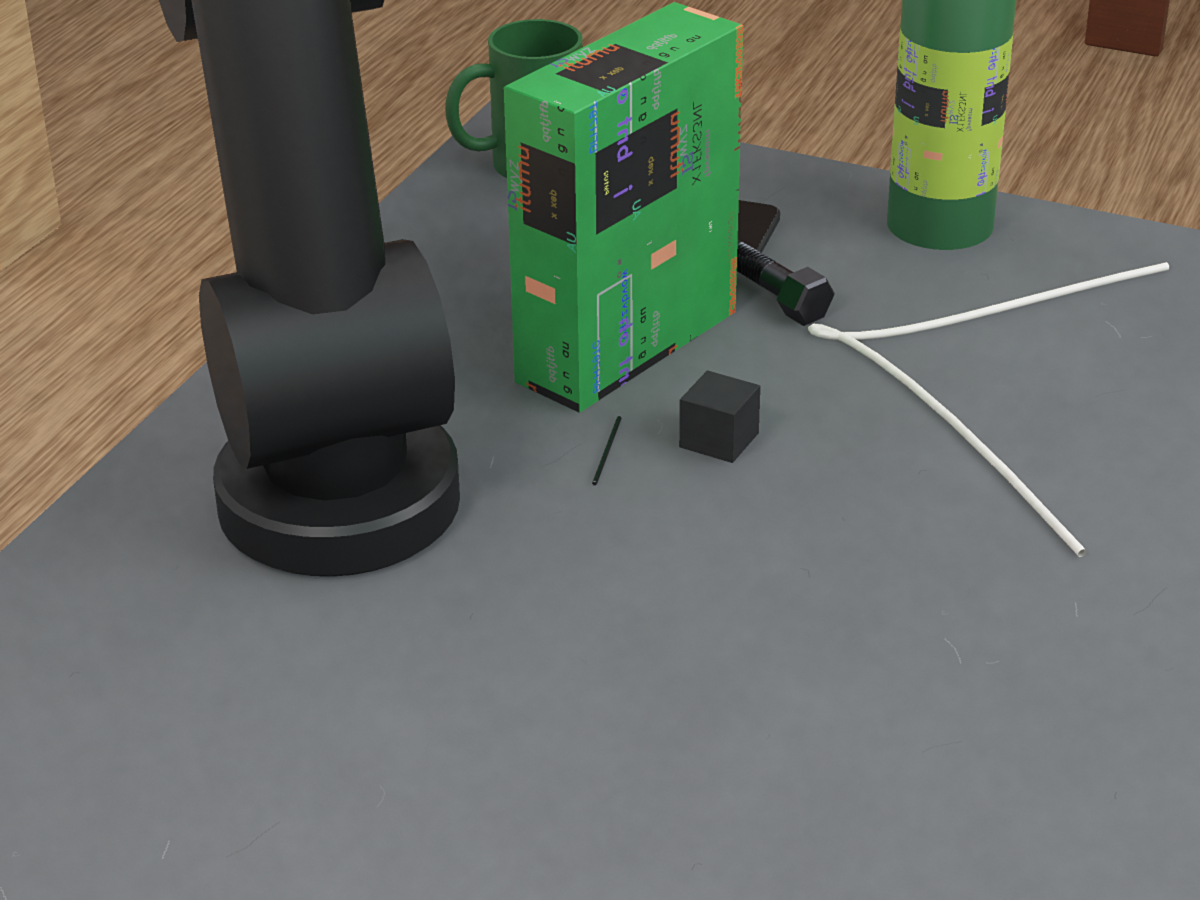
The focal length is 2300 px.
So how far away from us is the box at [623, 202] in this picture?
[a] 1.4 metres
[b] 1.0 metres
[a]

please estimate depth for the bolt at [790, 287]
[a] 1.5 metres
[b] 0.6 metres
[c] 1.0 metres
[a]

Next: point [1082, 537] or point [502, 162], which is closer to the camera?
[a] point [1082, 537]
[b] point [502, 162]
[a]

how far away is the box at [623, 202] from point [425, 434]
[a] 2.0 metres
[b] 0.4 metres
[c] 0.9 metres
[d] 0.2 metres
[d]

